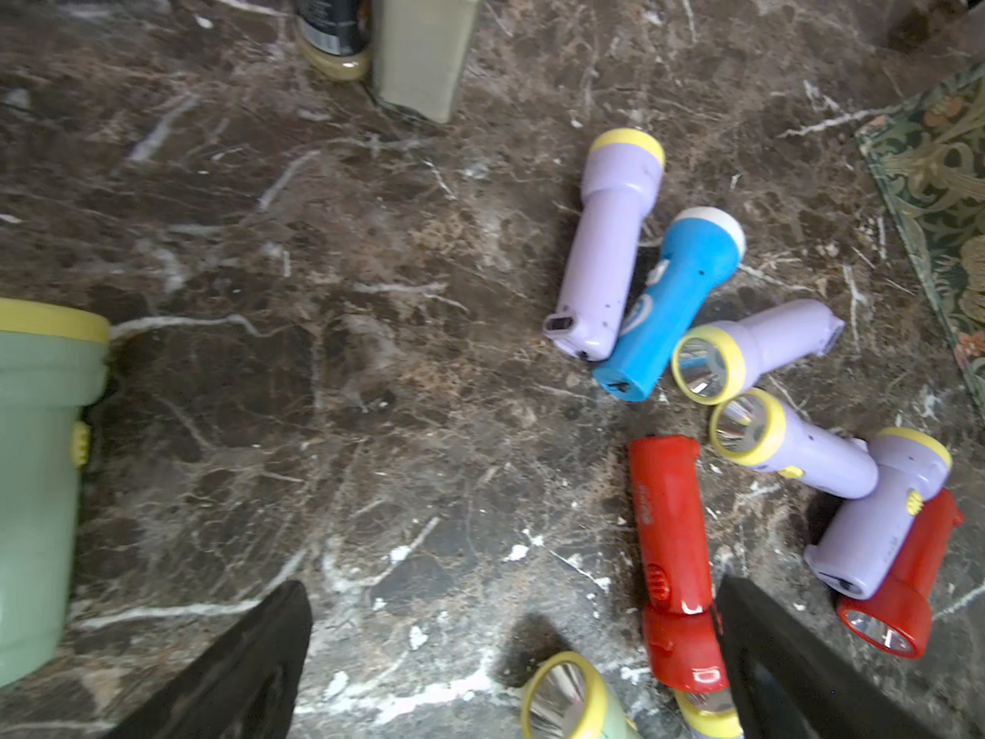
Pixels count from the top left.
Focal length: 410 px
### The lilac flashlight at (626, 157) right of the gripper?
Yes

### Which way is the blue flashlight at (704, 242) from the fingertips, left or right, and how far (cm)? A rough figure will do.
11 cm to the right

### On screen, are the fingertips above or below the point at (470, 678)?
Above

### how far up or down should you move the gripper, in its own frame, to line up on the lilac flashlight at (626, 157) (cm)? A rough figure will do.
8 cm up

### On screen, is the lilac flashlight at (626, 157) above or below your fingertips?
Above

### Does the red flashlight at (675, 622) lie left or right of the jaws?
Right

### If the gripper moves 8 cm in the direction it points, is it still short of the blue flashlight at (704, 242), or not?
Yes

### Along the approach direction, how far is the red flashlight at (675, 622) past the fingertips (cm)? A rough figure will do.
8 cm

